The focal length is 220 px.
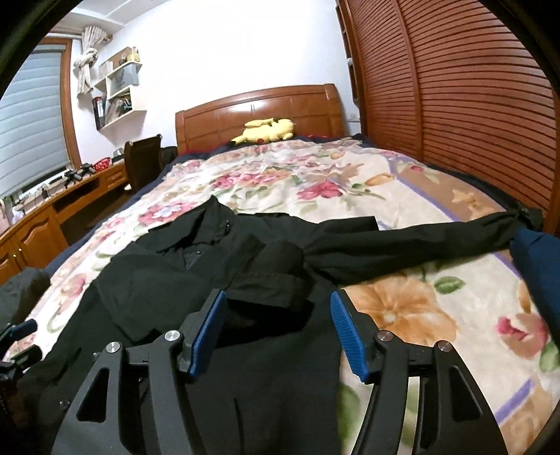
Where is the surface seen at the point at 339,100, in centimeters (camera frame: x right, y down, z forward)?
(53.5, -118.6, 162.6)

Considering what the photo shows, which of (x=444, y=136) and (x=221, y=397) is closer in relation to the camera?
(x=221, y=397)

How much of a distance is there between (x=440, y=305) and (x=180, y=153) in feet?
6.393

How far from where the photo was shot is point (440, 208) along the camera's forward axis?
339 mm

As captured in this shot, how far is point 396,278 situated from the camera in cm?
25.2

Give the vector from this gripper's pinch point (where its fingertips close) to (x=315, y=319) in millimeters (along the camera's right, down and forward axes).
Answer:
(37, 47, 83)

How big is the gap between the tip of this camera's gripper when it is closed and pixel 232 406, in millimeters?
115

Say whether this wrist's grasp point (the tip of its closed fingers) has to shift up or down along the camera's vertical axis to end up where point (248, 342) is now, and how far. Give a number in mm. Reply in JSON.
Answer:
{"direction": "down", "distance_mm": 69}

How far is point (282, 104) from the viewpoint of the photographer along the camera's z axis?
1.610m

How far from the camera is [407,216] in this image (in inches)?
14.24

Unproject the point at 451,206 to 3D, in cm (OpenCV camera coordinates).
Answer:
(33.2, -5.8, 32.7)

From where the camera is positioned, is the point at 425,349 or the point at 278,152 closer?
the point at 425,349

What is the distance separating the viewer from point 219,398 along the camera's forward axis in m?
0.153

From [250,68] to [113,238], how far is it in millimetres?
1727

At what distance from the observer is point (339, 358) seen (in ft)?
0.550

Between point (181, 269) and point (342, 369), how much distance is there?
28.0 centimetres

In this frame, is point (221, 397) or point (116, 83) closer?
point (221, 397)

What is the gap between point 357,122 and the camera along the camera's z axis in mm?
1719

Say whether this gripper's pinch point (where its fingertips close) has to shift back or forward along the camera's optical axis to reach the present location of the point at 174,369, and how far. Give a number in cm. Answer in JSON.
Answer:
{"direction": "back", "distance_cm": 7.5}

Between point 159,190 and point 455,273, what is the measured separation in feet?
4.016

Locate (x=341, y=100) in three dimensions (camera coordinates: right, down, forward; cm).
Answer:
(55.5, -119.3, 163.8)

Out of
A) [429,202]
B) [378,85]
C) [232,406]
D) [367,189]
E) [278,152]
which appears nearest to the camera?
[232,406]

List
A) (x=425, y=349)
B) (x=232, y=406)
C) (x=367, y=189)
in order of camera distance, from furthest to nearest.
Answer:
(x=367, y=189) > (x=232, y=406) > (x=425, y=349)

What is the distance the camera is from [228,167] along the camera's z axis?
1.167m

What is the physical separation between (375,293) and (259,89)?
187.9 cm

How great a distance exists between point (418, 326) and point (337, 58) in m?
2.131

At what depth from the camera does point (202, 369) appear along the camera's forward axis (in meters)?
0.064
